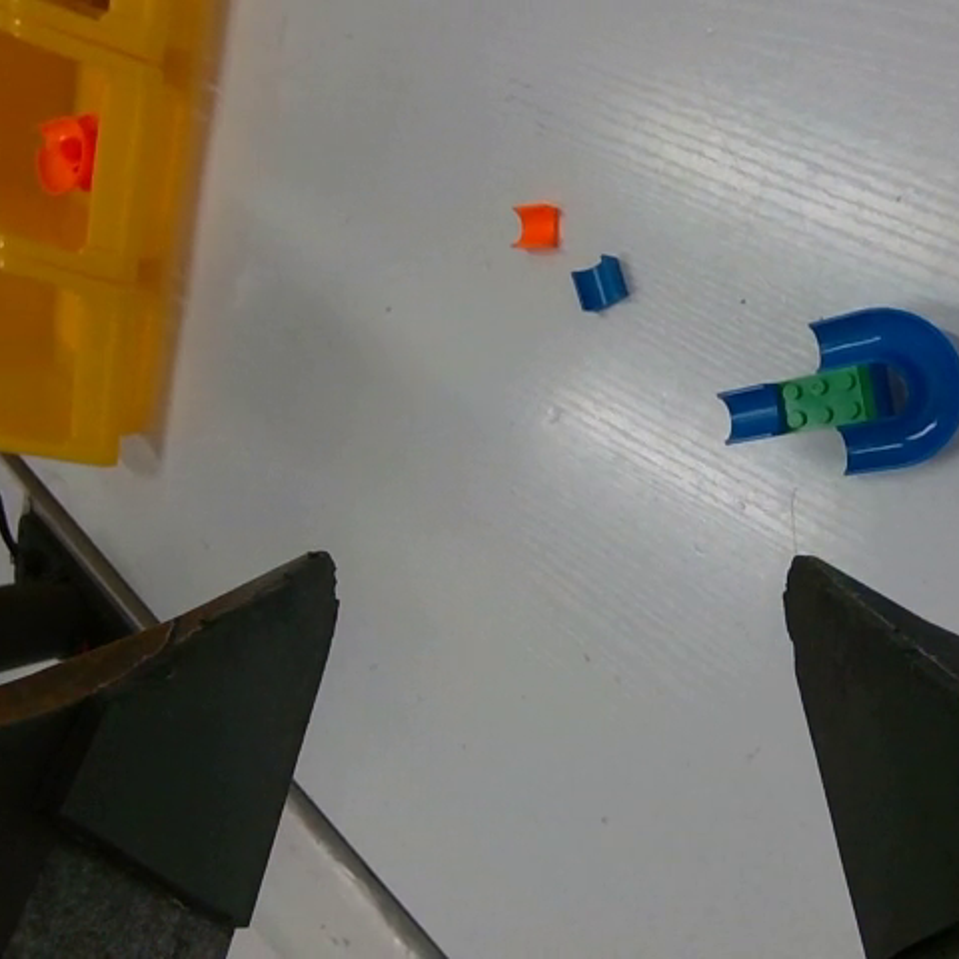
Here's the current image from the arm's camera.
To line up the gripper with the green brick seen at (838, 398), which way, right or left, should the gripper be moved in the camera's view?
Right
After a vertical flip (top swapped with bottom), which half of the image would the green brick seen at (838, 398) be in, left or right?
Right
